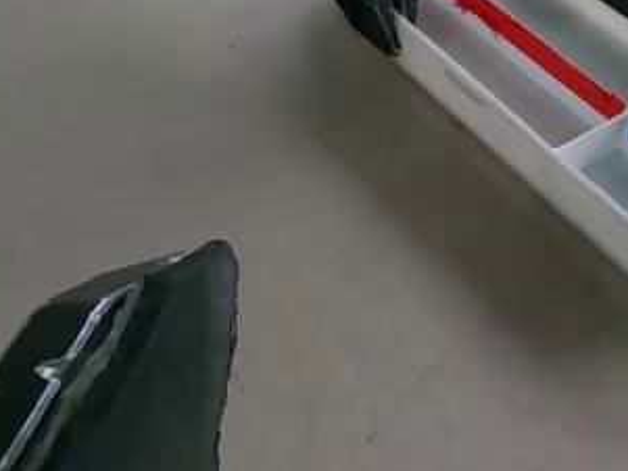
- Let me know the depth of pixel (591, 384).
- Approximately 0.205 m.
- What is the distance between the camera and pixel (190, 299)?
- Approximately 0.086 m.
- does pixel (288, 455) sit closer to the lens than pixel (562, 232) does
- Yes.
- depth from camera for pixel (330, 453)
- Approximately 0.202 m.
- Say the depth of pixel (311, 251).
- Approximately 0.239 m.
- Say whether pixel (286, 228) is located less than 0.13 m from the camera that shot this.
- No.
